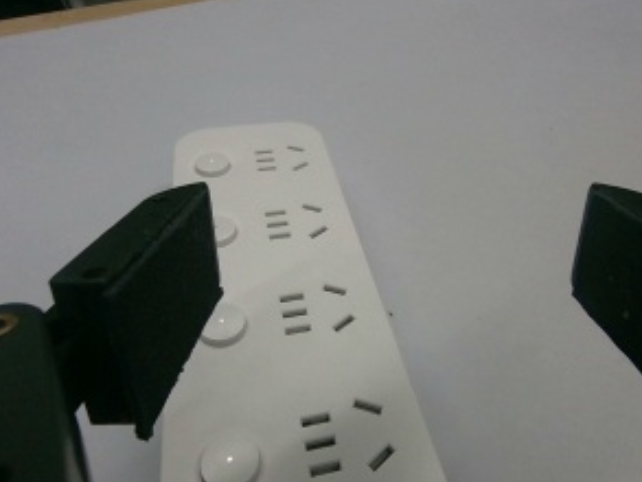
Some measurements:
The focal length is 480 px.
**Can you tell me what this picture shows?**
A white power strip with four round buttons and rows of sockets lies on a pale surface between the dark jaws of a gripper.

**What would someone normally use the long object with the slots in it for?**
It is used to plug in several electrical devices at once.

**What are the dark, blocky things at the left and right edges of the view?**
The gripper's jaws

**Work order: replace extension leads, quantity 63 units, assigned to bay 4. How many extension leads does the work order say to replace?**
63 units

**Of the power strip at (292, 331) and pixel (274, 51), which is a longer way from the camera?**
The more distant is pixel (274, 51).

